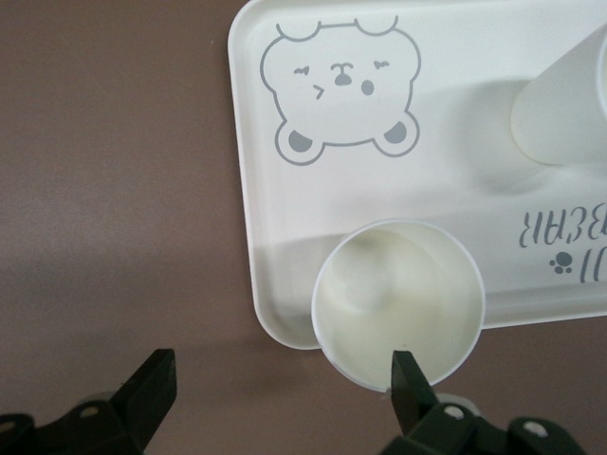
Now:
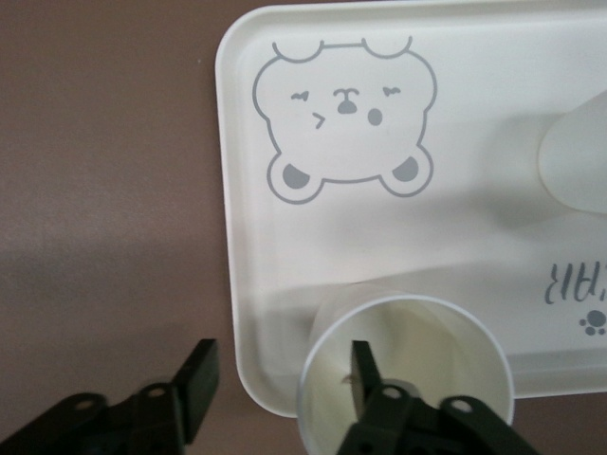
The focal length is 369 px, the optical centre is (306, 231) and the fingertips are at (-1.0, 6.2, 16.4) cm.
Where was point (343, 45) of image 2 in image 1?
[338, 24]
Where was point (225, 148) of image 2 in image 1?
[238, 118]
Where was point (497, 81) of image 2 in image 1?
[473, 54]
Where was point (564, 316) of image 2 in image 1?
[536, 257]
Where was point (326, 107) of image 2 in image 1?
[325, 80]
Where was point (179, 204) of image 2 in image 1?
[199, 169]
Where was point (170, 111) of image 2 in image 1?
[188, 87]
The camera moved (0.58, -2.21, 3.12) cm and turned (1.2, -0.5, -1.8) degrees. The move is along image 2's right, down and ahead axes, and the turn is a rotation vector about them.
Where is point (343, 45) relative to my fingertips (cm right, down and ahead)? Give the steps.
Match in image 1: (338, 24)
Lens distortion: small
Without the rotation = (338, 24) rotated by (-1.2, 0.5, 1.8) degrees = (347, 35)
Shift in y = 35 − 45 = -10 px
Pixels from centre = 35 − 231 = -196 px
Depth = (focal length × move down − pixels from centre × move ahead) / shift = (369 × (-2.21) − (-196) × 3.12) / (-10) = (-815.49 − (-611.52)) / (-10) = -203.97 / (-10) = 20.4 cm
Right of the camera ≈ 2.1 cm
Down from the camera ≈ -10.5 cm
From the fingertips = (right, down, depth) − fingertips = (2.1, -10.5, 20.4) − (-1.0, 6.2, 16.4) = (3.1, -16.7, 4.0) cm
Between the fingers? no
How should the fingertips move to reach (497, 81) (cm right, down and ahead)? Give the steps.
Match in image 1: (473, 54)
Lens distortion: small
Without the rotation = (473, 54) rotated by (-1.2, 0.5, 1.8) degrees = (481, 68)
Shift in x = 481 − 497 = -16 px
Pixels from centre = 481 − 306 = 175 px
Depth = (focal length × move right − pixels from centre × move ahead) / shift = (369 × 0.58 − 175 × 3.12) / (-16) = (214.02 − 546) / (-16) = -331.98 / (-16) = 20.7 cm
Right of the camera = (x − centre x) × depth / focal length = (497 − 306) × 20.7 / 369 = 10.7 cm
Down from the camera = (y − centre y) × depth / focal length = (81 − 231) × 20.7 / 369 = -8.4 cm
From the fingertips = (right, down, depth) − fingertips = (10.7, -8.4, 20.7) − (-1.0, 6.2, 16.4) = (11.7, -14.6, 4.3) cm
Between the fingers? no
